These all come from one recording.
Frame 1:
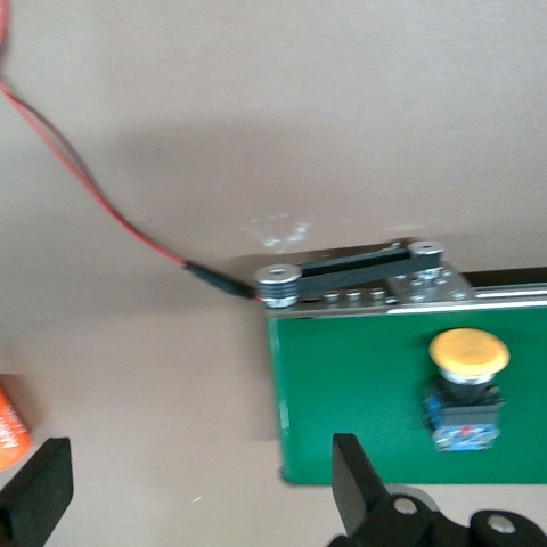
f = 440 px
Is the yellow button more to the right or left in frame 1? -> right
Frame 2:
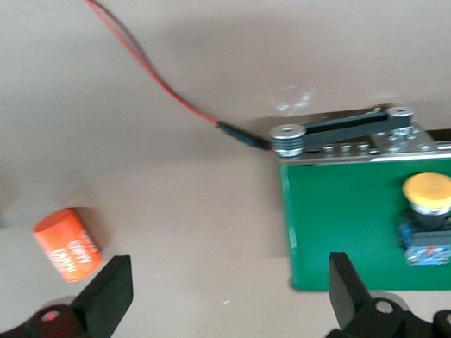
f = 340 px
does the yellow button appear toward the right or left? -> right
